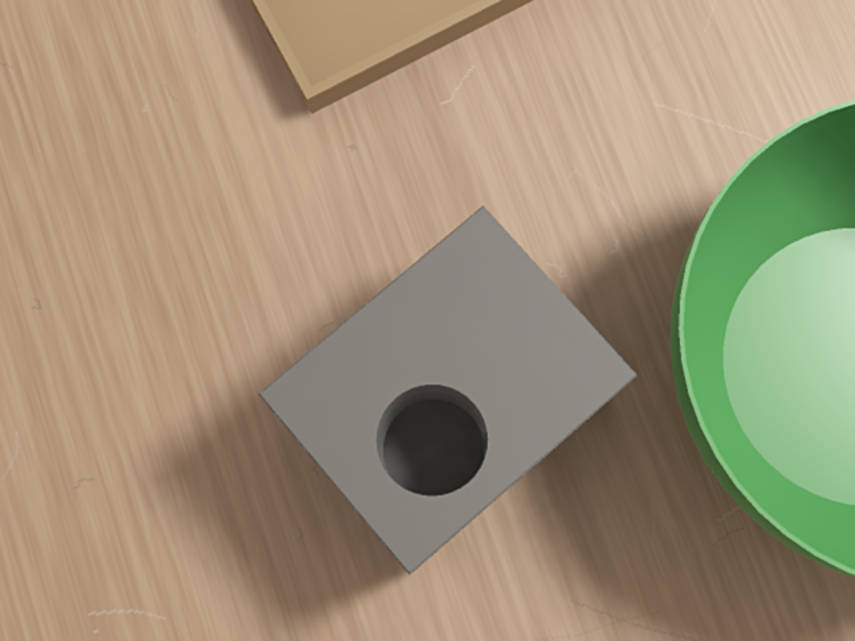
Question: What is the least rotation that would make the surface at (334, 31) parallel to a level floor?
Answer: 0°

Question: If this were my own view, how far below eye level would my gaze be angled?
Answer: 79°

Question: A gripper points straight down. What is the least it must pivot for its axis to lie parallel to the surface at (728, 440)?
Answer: 44°

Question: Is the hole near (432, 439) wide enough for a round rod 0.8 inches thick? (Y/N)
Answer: Y

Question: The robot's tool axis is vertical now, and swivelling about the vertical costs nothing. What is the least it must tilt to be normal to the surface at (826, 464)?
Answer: 0°

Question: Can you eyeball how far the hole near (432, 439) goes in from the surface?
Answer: 1.3 inches

